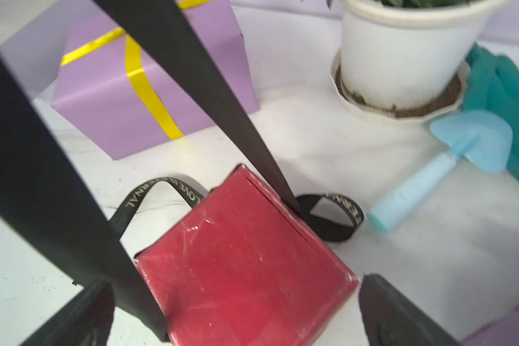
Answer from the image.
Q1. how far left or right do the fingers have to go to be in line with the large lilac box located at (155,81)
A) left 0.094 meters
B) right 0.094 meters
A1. A

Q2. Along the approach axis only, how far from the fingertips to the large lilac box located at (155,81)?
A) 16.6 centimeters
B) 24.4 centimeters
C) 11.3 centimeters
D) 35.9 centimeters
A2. B

